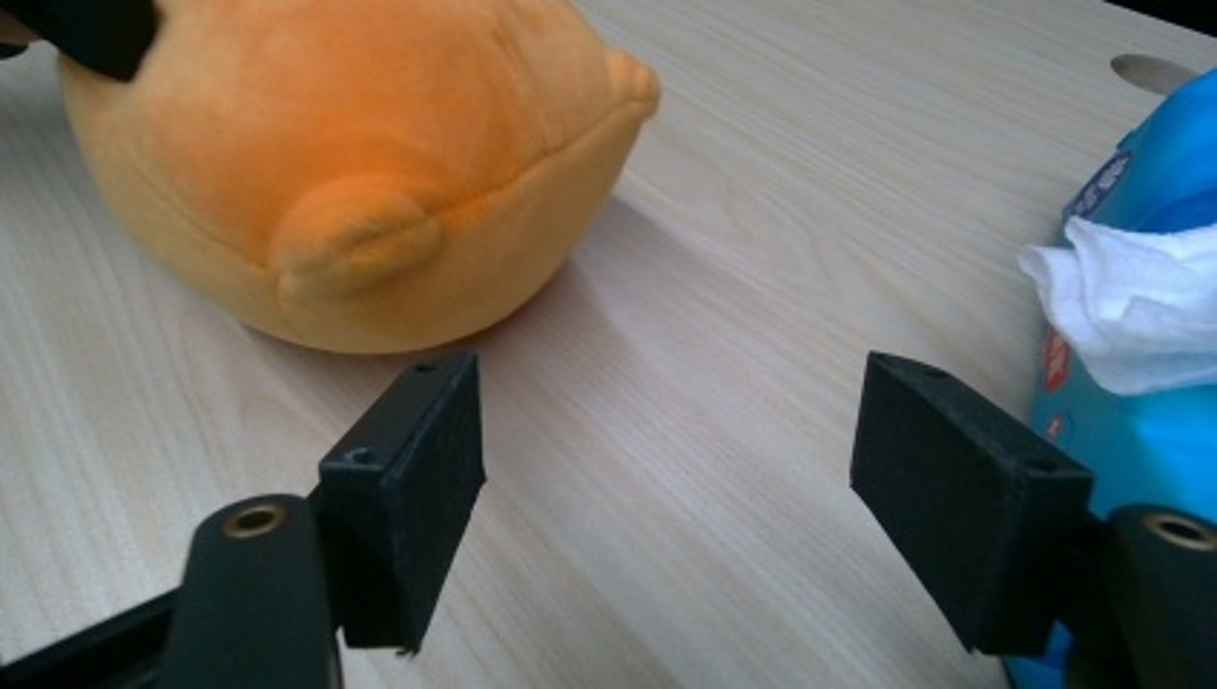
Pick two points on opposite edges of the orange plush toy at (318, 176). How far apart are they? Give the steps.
Physical size ≈ 12.1 cm
Edges: (96, 176), (615, 176)
Apparent size = 615 - 96 = 519 px
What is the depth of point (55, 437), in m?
0.16
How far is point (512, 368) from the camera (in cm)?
18.5
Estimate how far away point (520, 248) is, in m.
0.15
